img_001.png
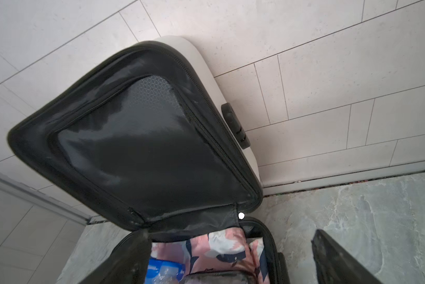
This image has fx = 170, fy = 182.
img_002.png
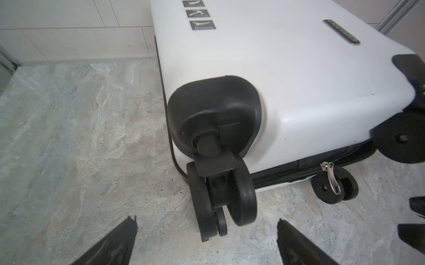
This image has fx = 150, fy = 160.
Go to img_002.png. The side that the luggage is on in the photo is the right.
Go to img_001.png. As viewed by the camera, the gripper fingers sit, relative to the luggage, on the right.
